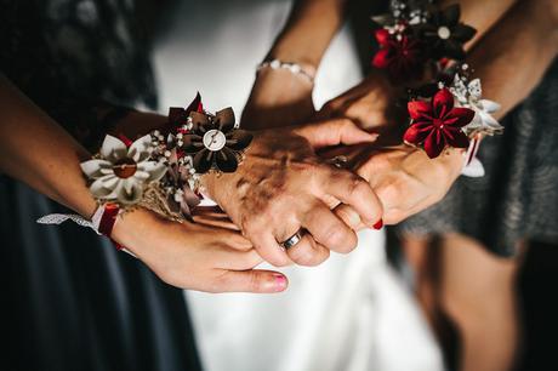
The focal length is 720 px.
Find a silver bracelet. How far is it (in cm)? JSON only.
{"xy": [288, 67], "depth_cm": 77.1}
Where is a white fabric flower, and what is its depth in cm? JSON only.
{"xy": [123, 170], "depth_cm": 59.1}
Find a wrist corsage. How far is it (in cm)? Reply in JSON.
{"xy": [163, 165], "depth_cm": 60.3}
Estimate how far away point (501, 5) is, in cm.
75.6
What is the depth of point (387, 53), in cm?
72.5
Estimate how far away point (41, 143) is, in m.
0.624
